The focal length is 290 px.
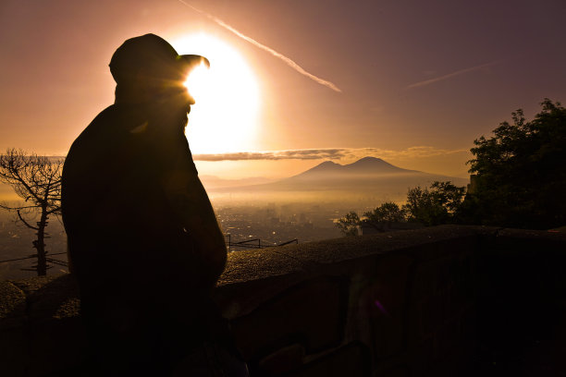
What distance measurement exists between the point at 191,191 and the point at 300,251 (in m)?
1.19

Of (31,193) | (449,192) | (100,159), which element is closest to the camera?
(100,159)

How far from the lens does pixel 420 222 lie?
131ft

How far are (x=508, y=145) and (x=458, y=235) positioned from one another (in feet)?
99.0

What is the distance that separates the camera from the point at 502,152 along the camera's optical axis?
26.6 m

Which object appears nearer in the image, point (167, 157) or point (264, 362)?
point (167, 157)

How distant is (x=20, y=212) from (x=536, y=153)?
130 feet

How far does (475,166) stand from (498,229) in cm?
3008

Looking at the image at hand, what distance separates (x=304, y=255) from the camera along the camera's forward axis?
1942 mm

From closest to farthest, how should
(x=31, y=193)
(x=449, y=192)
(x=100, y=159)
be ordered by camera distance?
(x=100, y=159) < (x=31, y=193) < (x=449, y=192)

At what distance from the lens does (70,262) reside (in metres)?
1.25

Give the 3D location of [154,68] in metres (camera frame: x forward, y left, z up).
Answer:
(1.12, 0.49, 0.46)

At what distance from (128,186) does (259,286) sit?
84cm

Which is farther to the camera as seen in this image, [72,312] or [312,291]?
[312,291]

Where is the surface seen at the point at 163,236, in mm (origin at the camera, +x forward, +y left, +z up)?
(986, 403, -160)

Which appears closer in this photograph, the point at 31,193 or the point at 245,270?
the point at 245,270

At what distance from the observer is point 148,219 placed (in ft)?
3.19

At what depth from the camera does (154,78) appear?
112cm

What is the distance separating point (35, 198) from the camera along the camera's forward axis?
22266 mm

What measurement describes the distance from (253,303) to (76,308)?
757mm

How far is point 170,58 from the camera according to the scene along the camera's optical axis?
1156 millimetres

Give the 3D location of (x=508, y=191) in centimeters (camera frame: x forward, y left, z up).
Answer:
(2427, -1865, -27)

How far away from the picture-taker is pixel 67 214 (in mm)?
966
